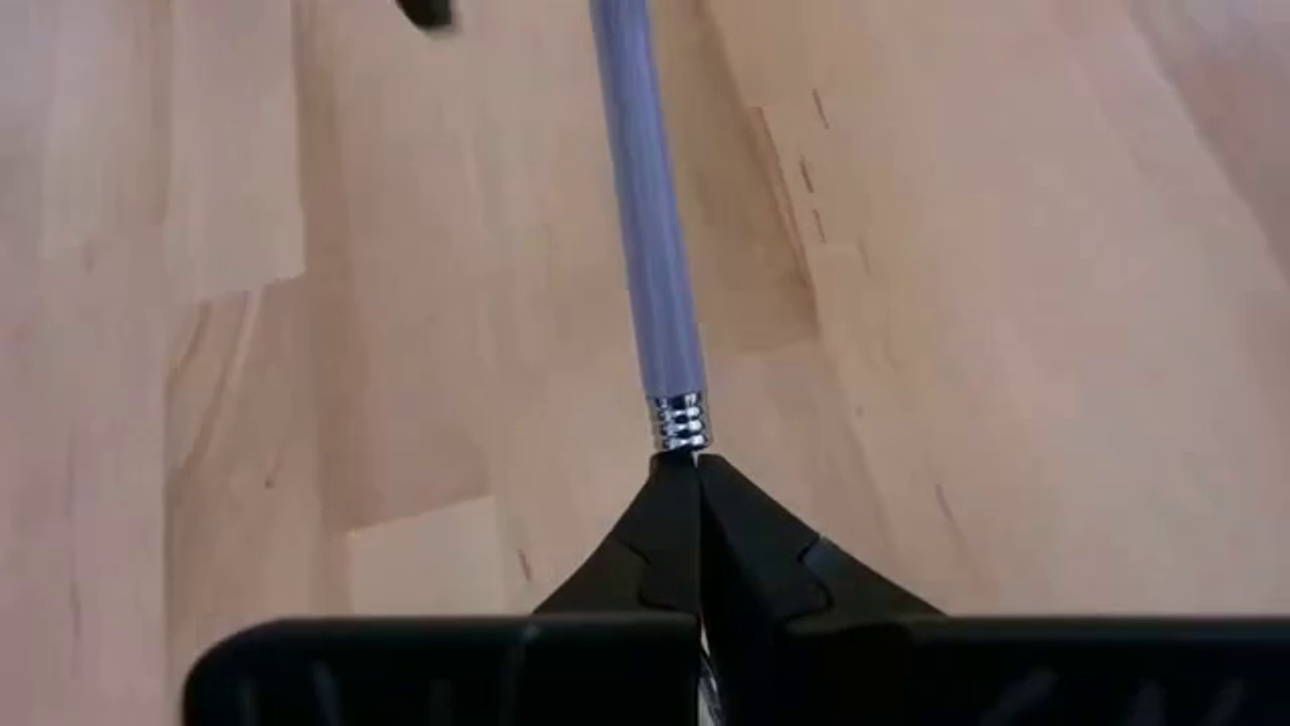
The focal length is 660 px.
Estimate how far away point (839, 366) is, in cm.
17.5
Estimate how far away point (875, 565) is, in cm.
16.0
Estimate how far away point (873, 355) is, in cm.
17.5
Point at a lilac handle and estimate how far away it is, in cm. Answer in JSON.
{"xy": [646, 202], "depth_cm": 11.8}
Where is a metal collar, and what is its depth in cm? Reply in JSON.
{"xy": [678, 422], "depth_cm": 10.9}
